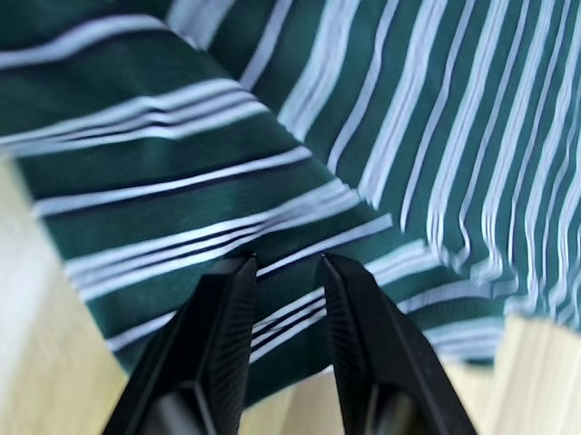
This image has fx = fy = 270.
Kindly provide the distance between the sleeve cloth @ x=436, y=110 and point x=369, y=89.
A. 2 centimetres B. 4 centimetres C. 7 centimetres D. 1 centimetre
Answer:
B
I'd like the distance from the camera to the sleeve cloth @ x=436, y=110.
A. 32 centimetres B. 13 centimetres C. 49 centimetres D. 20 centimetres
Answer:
B
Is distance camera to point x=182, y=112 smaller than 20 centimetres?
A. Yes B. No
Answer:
A
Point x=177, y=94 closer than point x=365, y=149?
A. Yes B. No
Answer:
A
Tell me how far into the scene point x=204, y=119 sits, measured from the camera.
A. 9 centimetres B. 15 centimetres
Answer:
A
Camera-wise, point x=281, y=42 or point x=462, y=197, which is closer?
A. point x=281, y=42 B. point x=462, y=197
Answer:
A
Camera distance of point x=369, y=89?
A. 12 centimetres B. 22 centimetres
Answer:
A
